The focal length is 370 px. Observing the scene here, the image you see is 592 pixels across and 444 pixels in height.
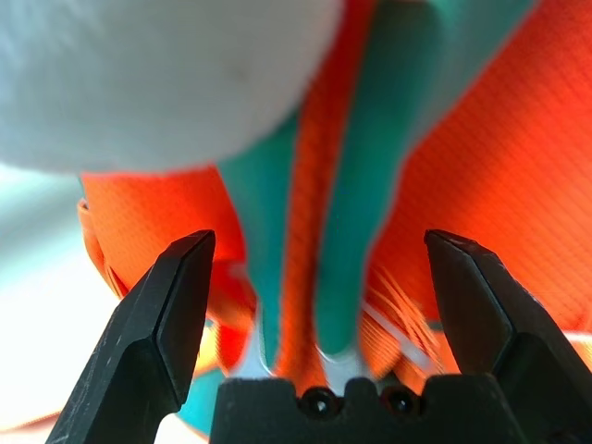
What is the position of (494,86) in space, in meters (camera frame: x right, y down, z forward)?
(0.066, -0.044, 0.117)

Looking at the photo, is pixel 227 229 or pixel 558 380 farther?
pixel 227 229

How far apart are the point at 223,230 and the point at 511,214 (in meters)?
0.11

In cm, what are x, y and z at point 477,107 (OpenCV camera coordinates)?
(6.2, -3.8, 12.0)

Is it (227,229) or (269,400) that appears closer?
(269,400)

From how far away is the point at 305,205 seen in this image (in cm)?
12.3

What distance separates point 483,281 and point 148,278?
0.265 ft

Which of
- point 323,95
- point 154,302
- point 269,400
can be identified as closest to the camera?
point 269,400

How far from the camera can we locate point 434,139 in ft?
0.41

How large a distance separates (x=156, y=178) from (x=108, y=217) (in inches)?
1.17

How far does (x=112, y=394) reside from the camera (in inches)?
2.53

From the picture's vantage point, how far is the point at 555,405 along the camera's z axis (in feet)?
0.23

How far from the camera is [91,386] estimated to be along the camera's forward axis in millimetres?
64

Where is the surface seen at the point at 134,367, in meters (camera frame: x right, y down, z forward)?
(-0.031, 0.029, 0.071)

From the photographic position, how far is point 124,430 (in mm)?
68

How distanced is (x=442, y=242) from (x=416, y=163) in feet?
0.11

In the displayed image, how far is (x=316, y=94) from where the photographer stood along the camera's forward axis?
0.11m

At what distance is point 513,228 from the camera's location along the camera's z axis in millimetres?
134

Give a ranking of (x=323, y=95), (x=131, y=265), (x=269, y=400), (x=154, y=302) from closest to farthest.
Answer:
(x=269, y=400)
(x=154, y=302)
(x=323, y=95)
(x=131, y=265)

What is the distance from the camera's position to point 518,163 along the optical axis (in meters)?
0.12

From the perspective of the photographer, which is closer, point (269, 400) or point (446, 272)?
point (269, 400)
